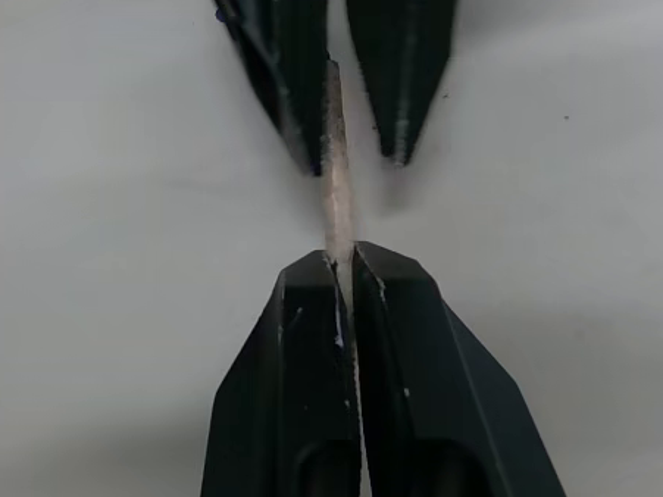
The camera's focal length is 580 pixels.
The spot at pixel <541, 262> appears at a camera distance of 112mm.
The spot at pixel <58, 249> appears at a camera distance of 112mm.
Along the camera's viewing axis, the spot at pixel <108, 343> is 107mm out.
Of the spot at pixel <444, 174> and the spot at pixel <435, 358>, the one farther from the camera is the spot at pixel <444, 174>.
The distance from the camera to the spot at pixel <544, 305> is 109mm.
